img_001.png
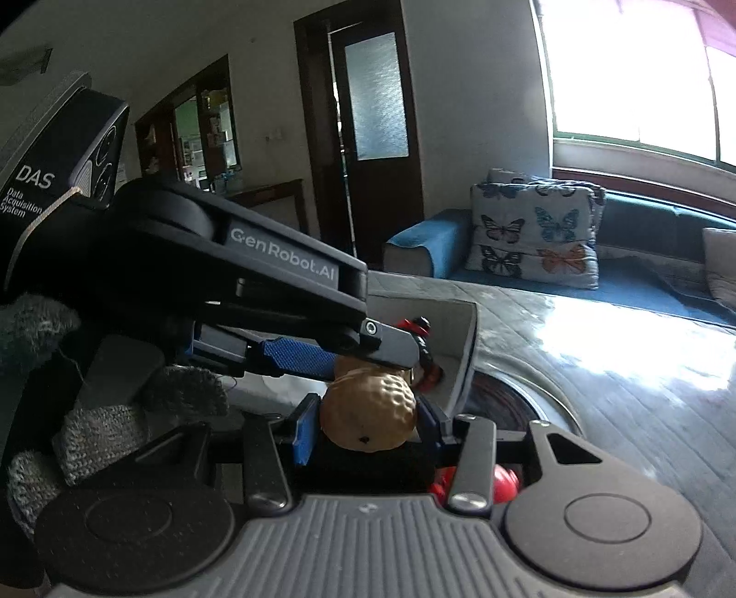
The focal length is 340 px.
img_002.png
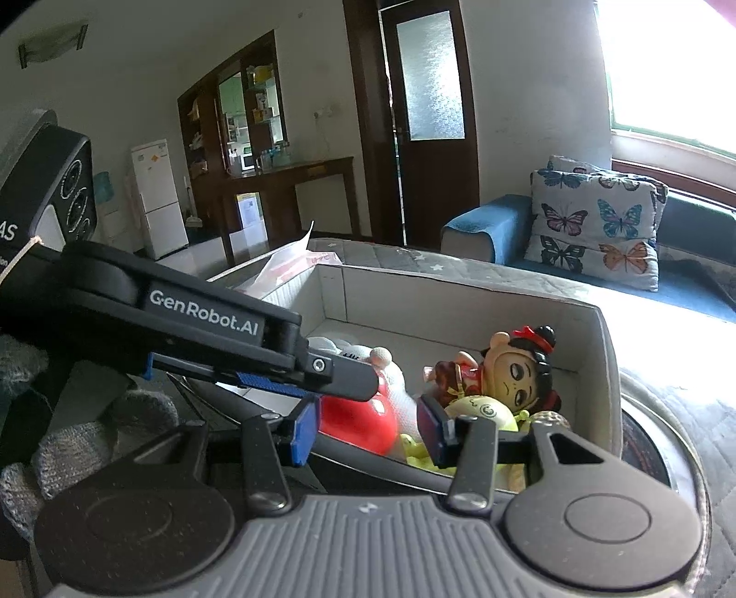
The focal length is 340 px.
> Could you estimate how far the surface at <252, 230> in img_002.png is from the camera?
Roughly 4100mm
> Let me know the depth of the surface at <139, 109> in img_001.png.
Roughly 3028mm
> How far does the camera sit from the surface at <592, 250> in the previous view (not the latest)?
Roughly 1258mm
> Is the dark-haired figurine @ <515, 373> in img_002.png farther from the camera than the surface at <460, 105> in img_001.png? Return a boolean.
False
